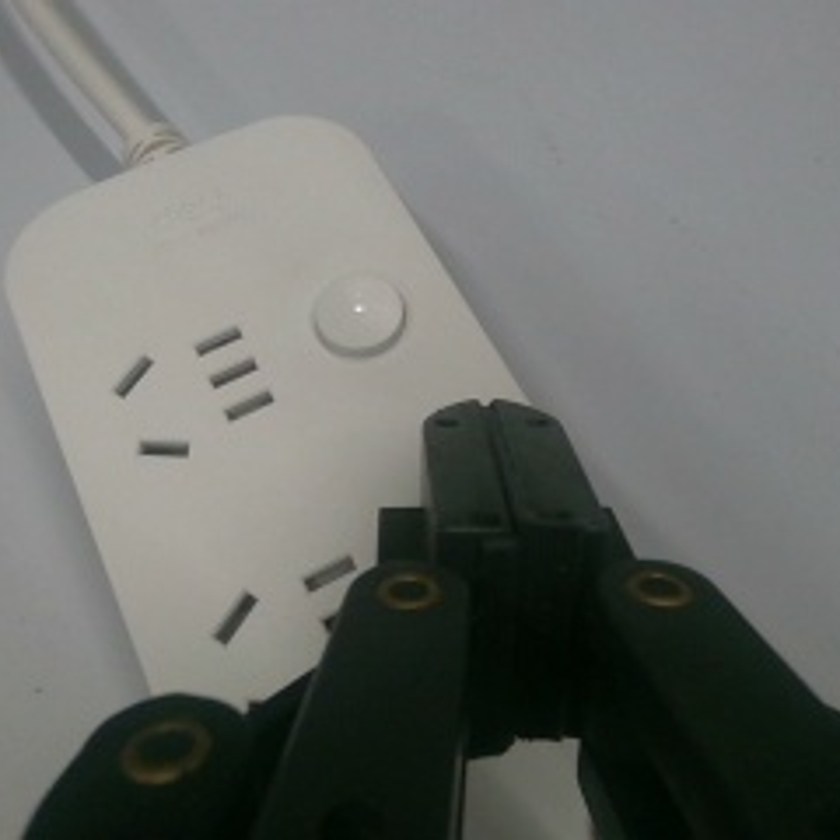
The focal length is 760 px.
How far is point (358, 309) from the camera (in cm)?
12.2
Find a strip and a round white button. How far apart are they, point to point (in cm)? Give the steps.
Strip: pixel (222, 435), depth: about 11.6 cm
Round white button: pixel (358, 316), depth: about 12.2 cm
Offset in the image plane: about 2.8 cm
Depth offset = 12.2 - 11.6 = 0.6 cm
Total distance = sqrt(offset in the image plane^2 + depth offset^2) = sqrt(2.8^2 + 0.6^2) = 2.9 cm
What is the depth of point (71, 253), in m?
0.13
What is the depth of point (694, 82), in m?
0.19
